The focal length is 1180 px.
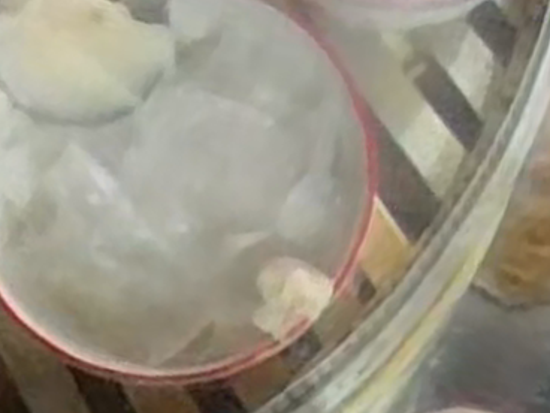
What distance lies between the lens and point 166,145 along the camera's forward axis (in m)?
0.389

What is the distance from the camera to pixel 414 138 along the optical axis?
1.478 feet

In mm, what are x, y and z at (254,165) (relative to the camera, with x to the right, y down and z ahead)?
(-7, -14, 391)

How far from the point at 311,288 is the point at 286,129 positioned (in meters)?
0.062

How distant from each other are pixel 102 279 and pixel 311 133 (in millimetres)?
84

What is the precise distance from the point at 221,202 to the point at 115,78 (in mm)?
111

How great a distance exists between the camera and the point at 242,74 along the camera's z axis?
41.2 centimetres

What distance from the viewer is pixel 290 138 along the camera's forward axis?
1.290 feet

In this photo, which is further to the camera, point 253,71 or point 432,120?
point 432,120

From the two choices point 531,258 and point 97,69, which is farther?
point 531,258

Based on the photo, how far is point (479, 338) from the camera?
90.7cm

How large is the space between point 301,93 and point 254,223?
5.2 cm

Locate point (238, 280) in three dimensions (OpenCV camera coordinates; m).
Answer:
(-0.012, 0.024, 0.380)

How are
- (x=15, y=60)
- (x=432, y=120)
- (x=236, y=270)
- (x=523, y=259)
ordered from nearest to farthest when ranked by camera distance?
(x=15, y=60) → (x=236, y=270) → (x=432, y=120) → (x=523, y=259)

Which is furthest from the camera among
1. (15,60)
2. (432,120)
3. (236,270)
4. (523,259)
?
(523,259)

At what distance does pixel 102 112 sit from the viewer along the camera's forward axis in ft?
0.913

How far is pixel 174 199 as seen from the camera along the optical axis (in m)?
0.384

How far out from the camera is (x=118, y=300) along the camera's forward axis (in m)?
0.391

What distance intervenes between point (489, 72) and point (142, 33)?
0.212 m

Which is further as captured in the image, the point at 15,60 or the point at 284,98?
the point at 284,98

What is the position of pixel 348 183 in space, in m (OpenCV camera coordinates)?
(0.024, -0.008, 0.388)

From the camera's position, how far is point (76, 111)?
27.6 cm

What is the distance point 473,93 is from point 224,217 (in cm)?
13.4
